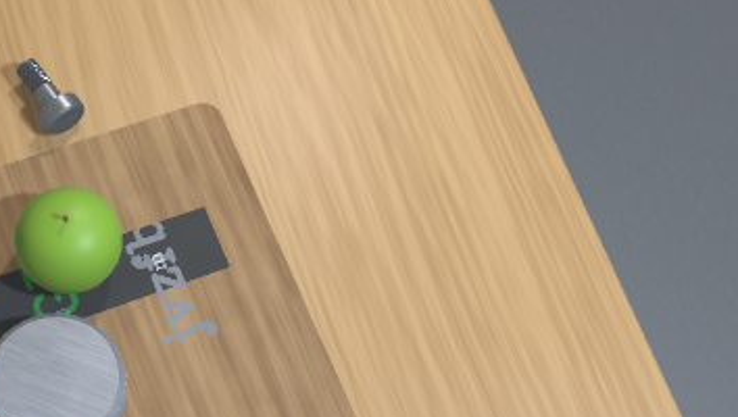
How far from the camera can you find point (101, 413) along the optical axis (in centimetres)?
74.6

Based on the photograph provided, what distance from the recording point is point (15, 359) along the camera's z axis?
0.750 metres

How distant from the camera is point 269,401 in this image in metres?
0.803

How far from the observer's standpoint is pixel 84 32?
2.914 feet

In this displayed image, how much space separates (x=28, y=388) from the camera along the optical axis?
74.5 centimetres

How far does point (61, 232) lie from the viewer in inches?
29.91

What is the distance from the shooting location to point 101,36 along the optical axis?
0.889 metres
